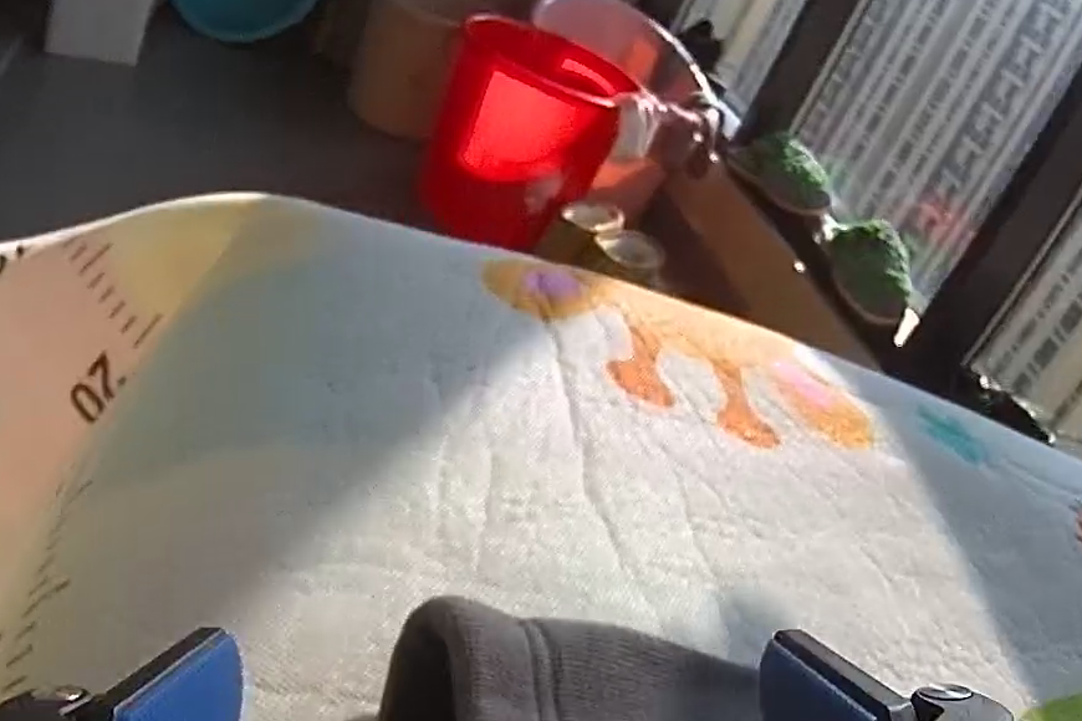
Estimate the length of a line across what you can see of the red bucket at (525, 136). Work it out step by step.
Real span ~ 26.9 cm
Edges: (438, 114), (601, 165)
Span in pixels = sqrt((601 - 438)**2 + (165 - 114)**2) = 171 px
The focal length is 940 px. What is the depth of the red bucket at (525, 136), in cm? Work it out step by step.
Depth = focal length * real span / span in pixels = 940 * 26.9 / 171 = 147.9 cm
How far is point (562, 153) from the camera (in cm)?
140.4
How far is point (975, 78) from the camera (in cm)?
128.7
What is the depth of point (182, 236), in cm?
39.1
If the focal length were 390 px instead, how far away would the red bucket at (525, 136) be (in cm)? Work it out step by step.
Depth = focal length * real span / span in pixels = 390 * 26.9 / 171 = 61.4 cm
